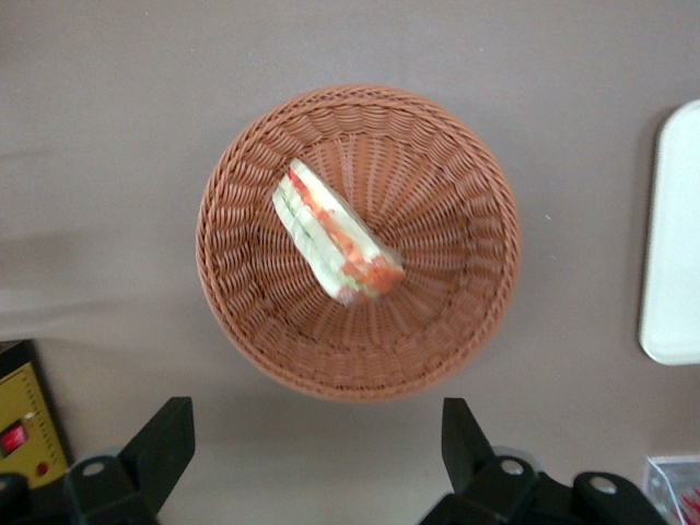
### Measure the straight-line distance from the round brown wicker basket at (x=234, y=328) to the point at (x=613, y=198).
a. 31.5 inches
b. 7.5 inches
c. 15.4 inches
c.

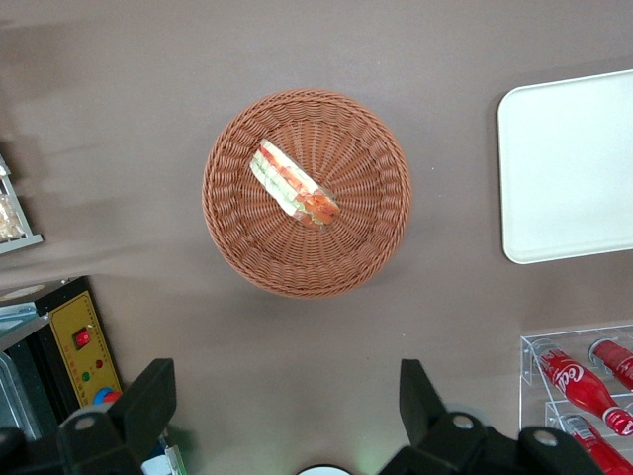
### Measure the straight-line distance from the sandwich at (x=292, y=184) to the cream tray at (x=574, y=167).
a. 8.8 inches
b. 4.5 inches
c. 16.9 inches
c.

